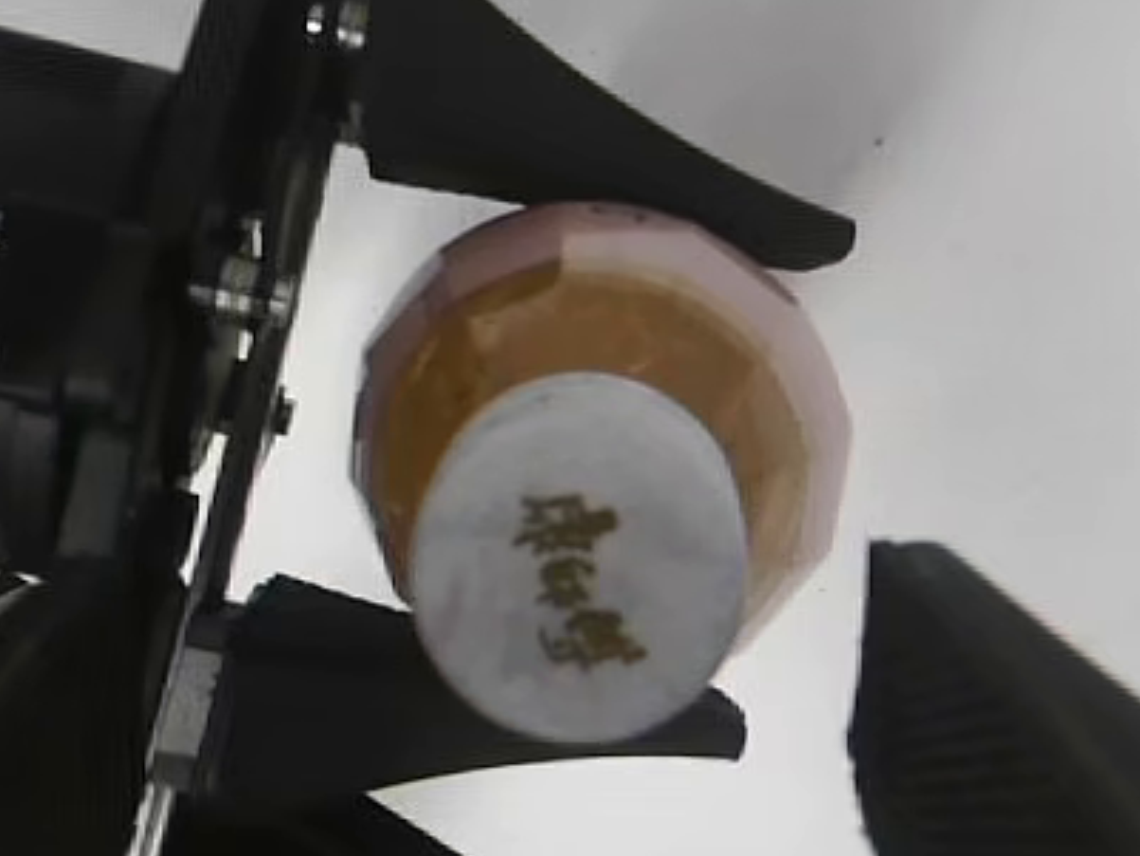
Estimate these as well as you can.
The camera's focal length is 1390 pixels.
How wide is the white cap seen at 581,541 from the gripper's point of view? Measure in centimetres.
2.9
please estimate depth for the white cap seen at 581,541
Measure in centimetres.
11.9
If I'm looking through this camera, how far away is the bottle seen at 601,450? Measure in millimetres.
119
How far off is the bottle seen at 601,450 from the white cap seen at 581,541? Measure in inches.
0.3
